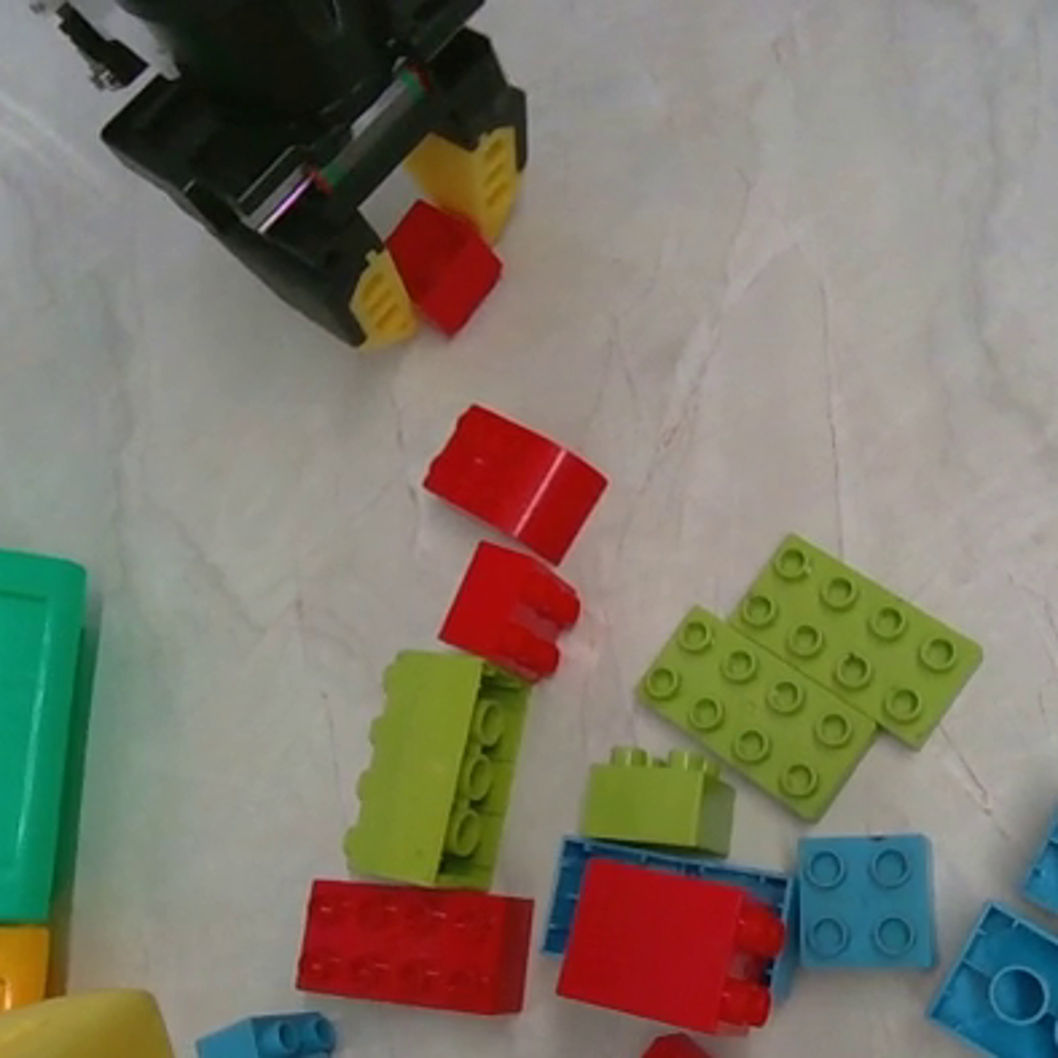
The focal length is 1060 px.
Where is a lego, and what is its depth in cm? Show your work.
Pixel: (414, 946)
Opposite edges: (304, 932), (528, 959)
Span in the image = √((528 - 304)² + (959 - 932)²) = 226 px
True span ≈ 6.7 cm
Depth = focal length · true span / span in the image = 1060 · 6.7 / 226 = 31.4 cm
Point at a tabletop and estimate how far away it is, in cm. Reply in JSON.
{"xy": [919, 323], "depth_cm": 31.5}
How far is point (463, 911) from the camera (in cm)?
28.9
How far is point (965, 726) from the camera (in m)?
0.280
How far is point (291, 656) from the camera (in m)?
0.354
